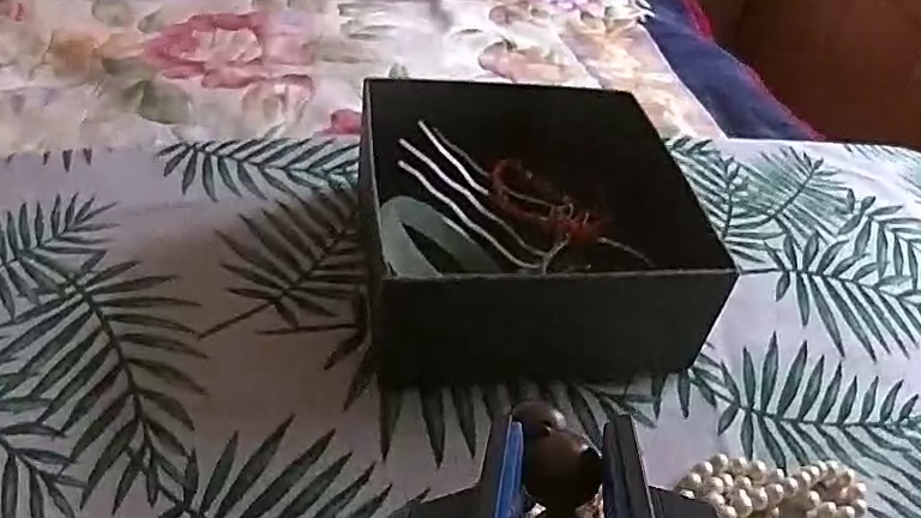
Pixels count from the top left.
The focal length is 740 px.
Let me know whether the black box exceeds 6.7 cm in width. yep
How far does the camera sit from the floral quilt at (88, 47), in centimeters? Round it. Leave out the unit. 89
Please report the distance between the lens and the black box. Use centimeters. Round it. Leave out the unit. 35
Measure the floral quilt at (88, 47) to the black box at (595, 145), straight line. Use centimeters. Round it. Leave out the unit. 93
